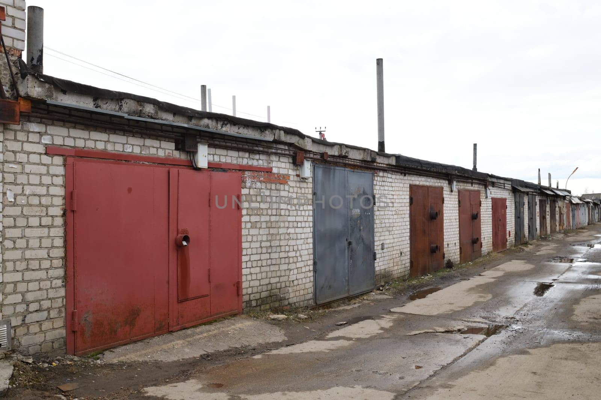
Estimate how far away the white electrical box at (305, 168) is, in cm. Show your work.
Edge pixels: (305, 159), (306, 178)
Real size ≈ 35.9 cm
Size in the image = √((306 − 305)² + (178 − 159)²) = 19 px
Focal length ≈ 460 px
Depth = focal length × real size ÷ size in the image = 460 × 35.9 ÷ 19 = 869.2 cm
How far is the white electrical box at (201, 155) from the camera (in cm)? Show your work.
Edge pixels: (201, 143), (201, 168)
Real size ≈ 37.0 cm
Size in the image = 168 − 143 = 25 px
Depth = focal length × real size ÷ size in the image = 460 × 37.0 ÷ 25 = 680.8 cm
